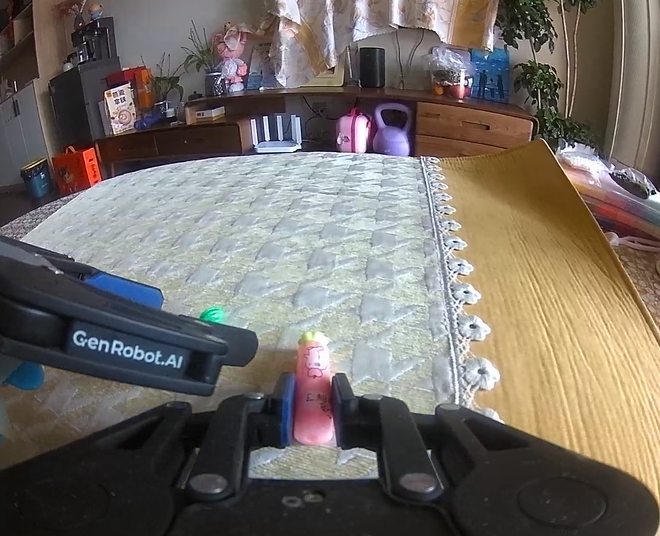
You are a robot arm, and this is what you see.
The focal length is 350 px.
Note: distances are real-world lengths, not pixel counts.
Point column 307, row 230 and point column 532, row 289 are 19.0 centimetres apart.
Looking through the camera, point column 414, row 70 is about 153.6 centimetres away.
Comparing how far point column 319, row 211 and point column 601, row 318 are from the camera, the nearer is point column 601, row 318.
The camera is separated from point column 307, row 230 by 30.6 centimetres.
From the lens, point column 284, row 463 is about 13.3 centimetres away.
